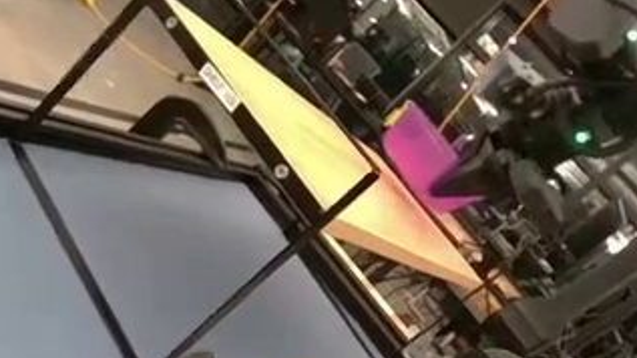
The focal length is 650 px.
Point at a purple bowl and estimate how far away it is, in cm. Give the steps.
Position in the image: (420, 153)
Opposite edges: (404, 182), (449, 145)
Apparent span = √((449 - 404)² + (182 - 145)²) = 58 px
Real span ≈ 5.7 cm
Distance = focal length × real span / apparent span = 650 × 5.7 / 58 = 63.9 cm
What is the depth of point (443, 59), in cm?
390.3
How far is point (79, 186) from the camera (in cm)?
51.3
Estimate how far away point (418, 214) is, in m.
0.670
